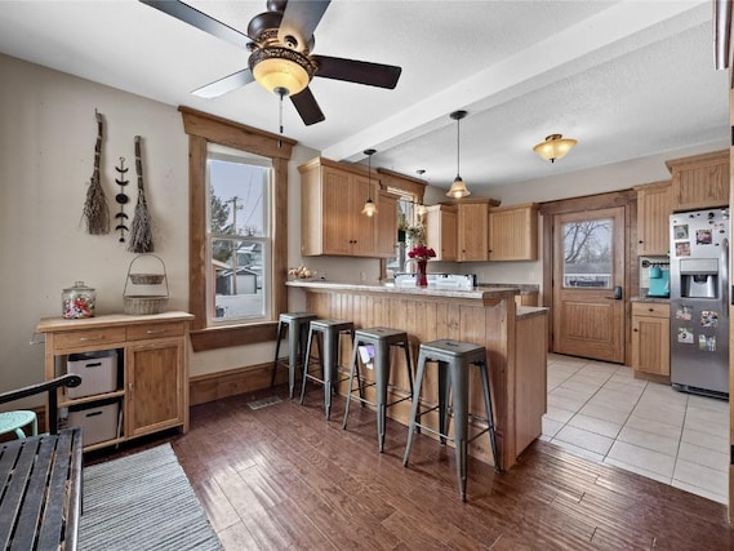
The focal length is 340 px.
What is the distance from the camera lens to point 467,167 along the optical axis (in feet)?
16.4

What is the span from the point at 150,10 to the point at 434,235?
179 inches

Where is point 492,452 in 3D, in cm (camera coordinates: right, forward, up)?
(81, 226, -115)

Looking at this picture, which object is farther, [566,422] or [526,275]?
[526,275]

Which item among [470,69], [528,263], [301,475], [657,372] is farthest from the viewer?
[528,263]

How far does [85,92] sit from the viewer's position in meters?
2.56

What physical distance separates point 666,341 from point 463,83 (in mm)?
3631

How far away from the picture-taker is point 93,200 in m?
2.56

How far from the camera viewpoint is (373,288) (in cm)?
288

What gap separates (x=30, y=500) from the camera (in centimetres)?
107

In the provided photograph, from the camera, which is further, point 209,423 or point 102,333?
point 209,423

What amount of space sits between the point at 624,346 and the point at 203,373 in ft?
17.6

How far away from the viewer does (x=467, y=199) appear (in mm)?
6074

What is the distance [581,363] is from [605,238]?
1.83 m

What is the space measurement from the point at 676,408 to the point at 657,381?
2.98 feet

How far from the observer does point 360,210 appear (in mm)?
4177

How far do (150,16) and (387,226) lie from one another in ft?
10.7

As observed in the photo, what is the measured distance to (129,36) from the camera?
2114mm

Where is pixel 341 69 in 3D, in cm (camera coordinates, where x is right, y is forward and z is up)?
(-14, 182, 111)

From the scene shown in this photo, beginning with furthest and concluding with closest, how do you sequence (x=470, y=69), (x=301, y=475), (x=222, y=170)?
(x=222, y=170)
(x=470, y=69)
(x=301, y=475)

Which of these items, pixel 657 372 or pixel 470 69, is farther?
pixel 657 372

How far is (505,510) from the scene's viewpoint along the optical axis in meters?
1.85

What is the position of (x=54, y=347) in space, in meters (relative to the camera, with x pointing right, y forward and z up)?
(-1.97, 2.03, -0.46)
